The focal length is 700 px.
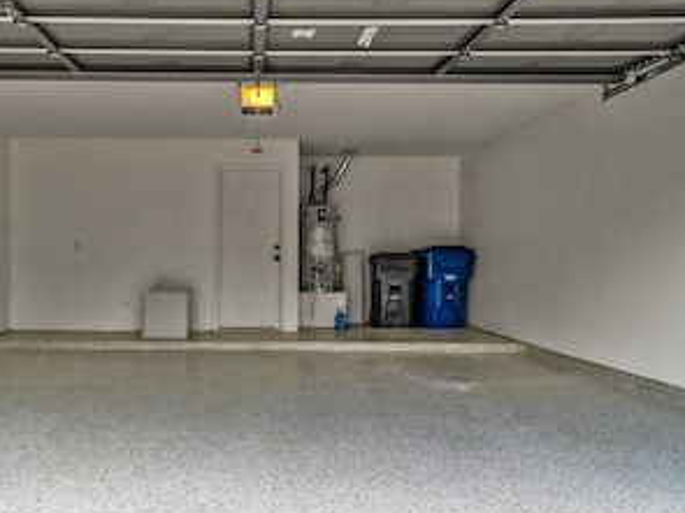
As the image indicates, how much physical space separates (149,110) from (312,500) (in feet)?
15.4

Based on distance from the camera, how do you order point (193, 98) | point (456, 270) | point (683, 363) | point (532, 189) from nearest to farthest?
point (683, 363) < point (193, 98) < point (532, 189) < point (456, 270)

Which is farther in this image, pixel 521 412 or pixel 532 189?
pixel 532 189

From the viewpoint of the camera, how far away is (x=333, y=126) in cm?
748

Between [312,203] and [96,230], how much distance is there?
2801mm

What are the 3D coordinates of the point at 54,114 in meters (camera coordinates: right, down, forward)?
(-2.86, -1.40, 6.69)

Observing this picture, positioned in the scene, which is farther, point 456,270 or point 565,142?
point 456,270

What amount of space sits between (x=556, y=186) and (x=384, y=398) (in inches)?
127

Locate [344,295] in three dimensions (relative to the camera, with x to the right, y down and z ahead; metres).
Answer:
(0.00, 0.52, 9.13)

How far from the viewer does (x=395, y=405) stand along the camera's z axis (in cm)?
490

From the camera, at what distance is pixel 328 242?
906cm

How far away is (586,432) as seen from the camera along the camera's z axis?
169 inches

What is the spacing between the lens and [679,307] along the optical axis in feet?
17.1

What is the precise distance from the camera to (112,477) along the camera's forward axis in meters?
3.14

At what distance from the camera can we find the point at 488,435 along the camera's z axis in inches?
164

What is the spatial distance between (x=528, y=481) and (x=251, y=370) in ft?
10.7

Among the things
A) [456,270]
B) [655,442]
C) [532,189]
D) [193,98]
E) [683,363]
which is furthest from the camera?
[456,270]

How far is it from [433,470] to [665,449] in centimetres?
139

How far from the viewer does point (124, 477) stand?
314 cm

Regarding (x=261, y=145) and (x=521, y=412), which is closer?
(x=521, y=412)

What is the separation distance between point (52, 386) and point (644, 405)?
14.1 ft

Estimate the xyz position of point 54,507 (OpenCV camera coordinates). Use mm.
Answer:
(-1181, 1027, 2723)

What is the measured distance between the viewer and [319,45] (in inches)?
187
